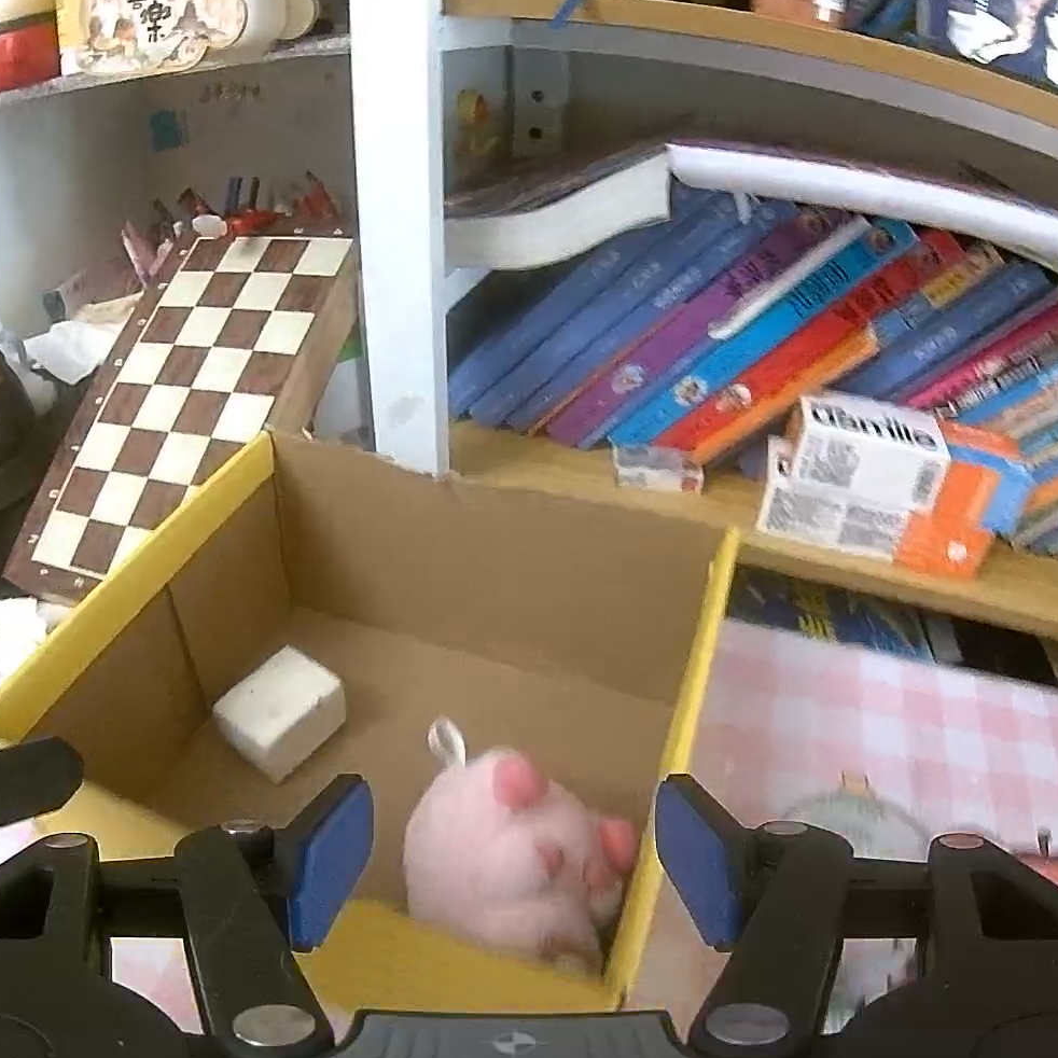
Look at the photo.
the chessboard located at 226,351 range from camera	0.456 metres
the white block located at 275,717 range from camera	0.365 metres
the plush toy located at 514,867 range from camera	0.270 metres
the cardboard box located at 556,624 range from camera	0.409 metres
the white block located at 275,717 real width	0.059 metres
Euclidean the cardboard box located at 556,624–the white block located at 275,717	0.147 metres
